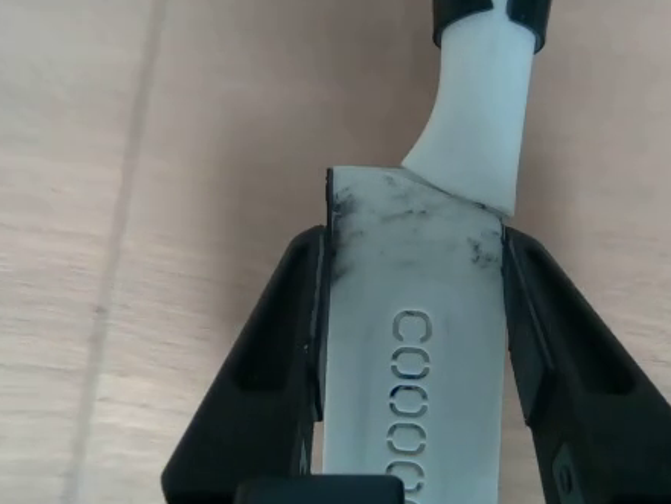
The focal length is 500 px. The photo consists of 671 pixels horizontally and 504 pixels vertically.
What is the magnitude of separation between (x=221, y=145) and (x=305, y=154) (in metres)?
0.027

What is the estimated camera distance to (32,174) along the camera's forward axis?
0.550ft

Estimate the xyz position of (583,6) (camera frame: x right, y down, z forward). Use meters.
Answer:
(0.084, -0.083, 0.160)

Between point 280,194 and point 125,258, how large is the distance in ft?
0.172

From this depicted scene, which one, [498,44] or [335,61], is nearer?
[498,44]

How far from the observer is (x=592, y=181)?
0.151 m

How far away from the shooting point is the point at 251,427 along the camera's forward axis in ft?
0.248

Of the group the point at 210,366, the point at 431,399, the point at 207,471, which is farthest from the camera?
the point at 210,366

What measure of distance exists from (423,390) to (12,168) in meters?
0.148

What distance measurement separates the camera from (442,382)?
0.118 metres

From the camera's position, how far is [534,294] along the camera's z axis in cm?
10.0

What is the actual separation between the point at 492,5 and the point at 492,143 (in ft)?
0.112

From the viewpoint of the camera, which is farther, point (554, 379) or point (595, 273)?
point (595, 273)

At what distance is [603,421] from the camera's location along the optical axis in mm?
72

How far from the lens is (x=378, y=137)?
16.0cm

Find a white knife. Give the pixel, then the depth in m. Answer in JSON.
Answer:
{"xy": [416, 363], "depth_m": 0.119}

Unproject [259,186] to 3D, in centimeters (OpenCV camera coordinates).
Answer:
(-2.4, -2.1, 16.1)

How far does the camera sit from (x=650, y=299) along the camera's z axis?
0.145 metres
